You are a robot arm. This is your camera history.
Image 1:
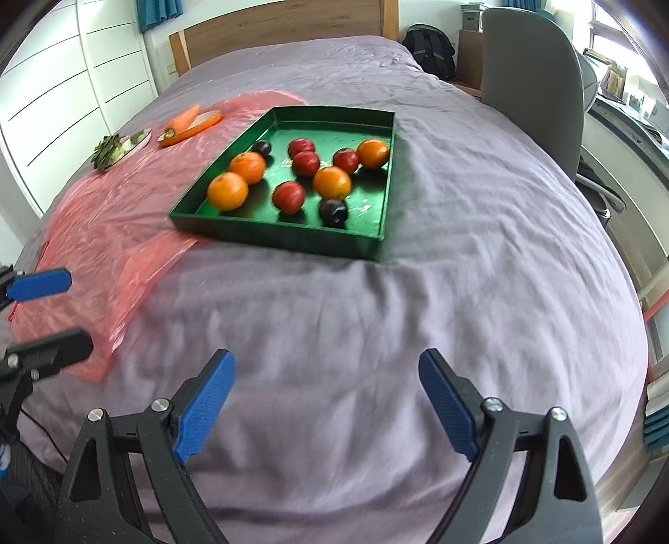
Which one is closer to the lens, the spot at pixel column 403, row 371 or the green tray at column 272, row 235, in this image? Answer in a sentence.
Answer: Looking at the spot at pixel column 403, row 371 and the green tray at column 272, row 235, what sits nearer the lens is the spot at pixel column 403, row 371.
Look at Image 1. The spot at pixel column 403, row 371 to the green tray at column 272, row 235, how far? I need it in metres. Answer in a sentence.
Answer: The green tray at column 272, row 235 lies at a distance from the spot at pixel column 403, row 371 of about 0.153 m.
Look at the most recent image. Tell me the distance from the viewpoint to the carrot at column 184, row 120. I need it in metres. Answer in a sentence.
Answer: The scene depth at the carrot at column 184, row 120 is 0.462 m.
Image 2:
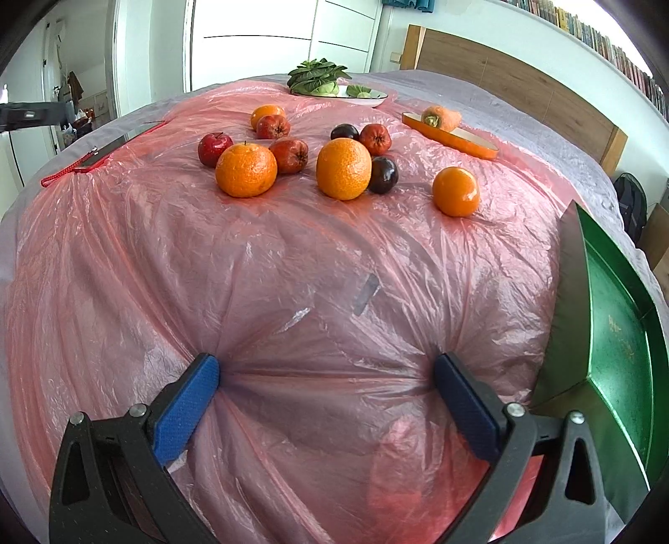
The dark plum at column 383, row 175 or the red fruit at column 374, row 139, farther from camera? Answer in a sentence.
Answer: Seen from the camera, of the dark plum at column 383, row 175 and the red fruit at column 374, row 139 the further one is the red fruit.
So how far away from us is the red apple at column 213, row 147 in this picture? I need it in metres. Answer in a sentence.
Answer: The z-distance from the camera to the red apple at column 213, row 147 is 0.183 m.
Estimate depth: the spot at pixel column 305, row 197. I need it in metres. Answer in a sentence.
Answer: The camera sees the spot at pixel column 305, row 197 at a depth of 0.164 m.
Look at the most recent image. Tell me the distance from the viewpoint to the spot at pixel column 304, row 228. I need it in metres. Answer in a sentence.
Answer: The distance from the camera to the spot at pixel column 304, row 228 is 0.137 m.
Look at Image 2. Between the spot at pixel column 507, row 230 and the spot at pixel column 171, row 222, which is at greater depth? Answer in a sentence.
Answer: Of the spot at pixel column 507, row 230 and the spot at pixel column 171, row 222, the more distant from the viewpoint is the spot at pixel column 507, row 230.
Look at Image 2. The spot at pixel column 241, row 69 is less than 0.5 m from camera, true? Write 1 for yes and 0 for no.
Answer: 0
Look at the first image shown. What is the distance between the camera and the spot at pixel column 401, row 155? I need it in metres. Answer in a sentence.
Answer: The scene depth at the spot at pixel column 401, row 155 is 0.301 m.
